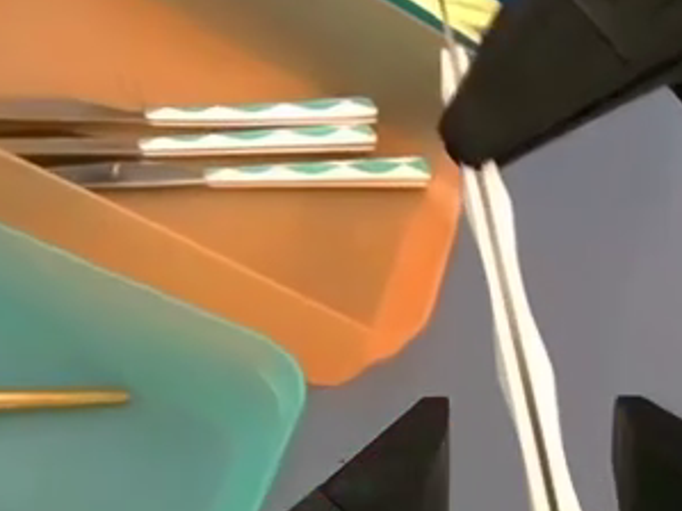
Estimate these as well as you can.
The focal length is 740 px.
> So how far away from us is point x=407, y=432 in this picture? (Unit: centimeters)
about 9.0 cm
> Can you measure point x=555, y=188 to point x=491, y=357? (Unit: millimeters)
about 140 mm
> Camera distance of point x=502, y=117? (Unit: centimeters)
about 13.8 cm
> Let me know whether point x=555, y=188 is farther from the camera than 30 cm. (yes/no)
yes
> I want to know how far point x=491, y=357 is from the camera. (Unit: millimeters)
about 362 mm
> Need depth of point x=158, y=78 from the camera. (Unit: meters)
about 0.383 m
